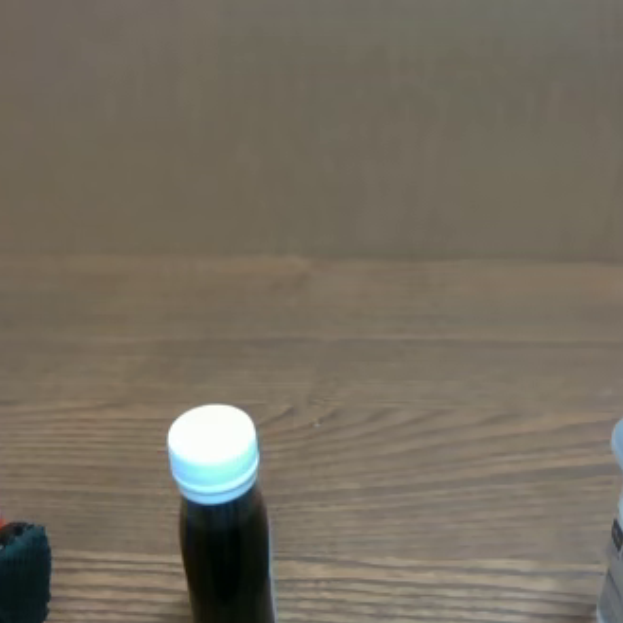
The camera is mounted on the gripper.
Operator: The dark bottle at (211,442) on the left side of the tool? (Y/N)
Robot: Y
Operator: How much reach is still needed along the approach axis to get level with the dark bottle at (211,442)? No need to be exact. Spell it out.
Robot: four inches
